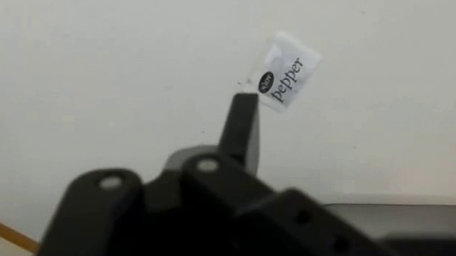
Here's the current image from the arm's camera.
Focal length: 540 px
the small plain white sachet at (291, 59) camera range: 287 mm
the small plain white sachet at (291, 59) real-world length: 39 mm
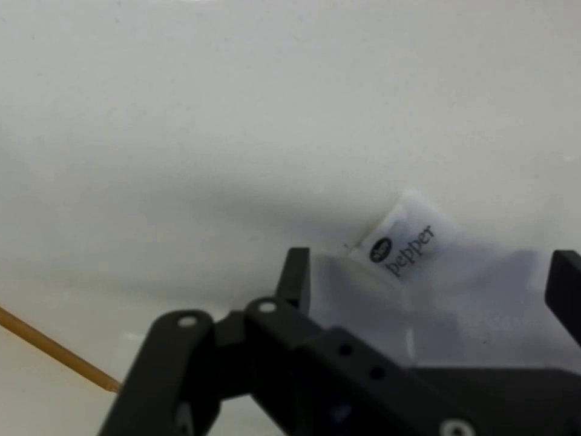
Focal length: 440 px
the small plain white sachet at (398, 252) camera range: 180 mm
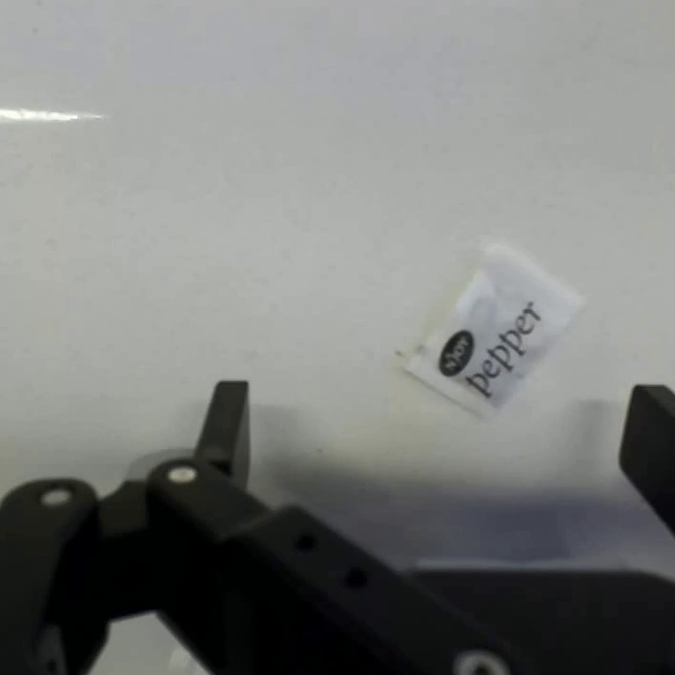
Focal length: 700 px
the small plain white sachet at (490, 342) camera range: 174 mm
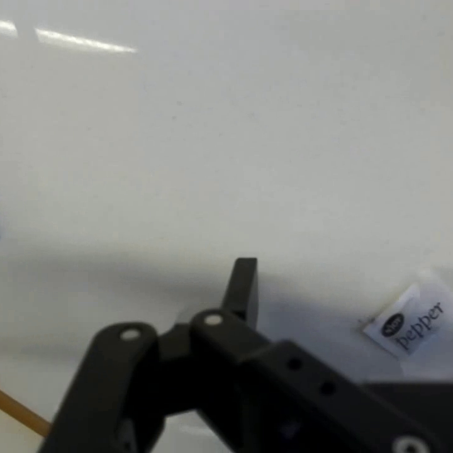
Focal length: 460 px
the small plain white sachet at (428, 307) camera range: 196 mm
